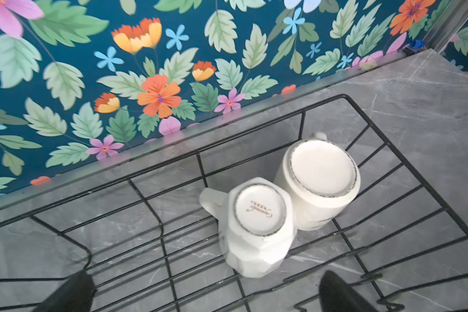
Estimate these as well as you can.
Swinging the camera right or left would put the white cup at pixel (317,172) closer to the centre of view. Which is it? Format: JSON
=> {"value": "right"}
Starting from the centre of the picture, which direction leads away from the white cup, left or right? Format: JSON
=> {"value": "left"}
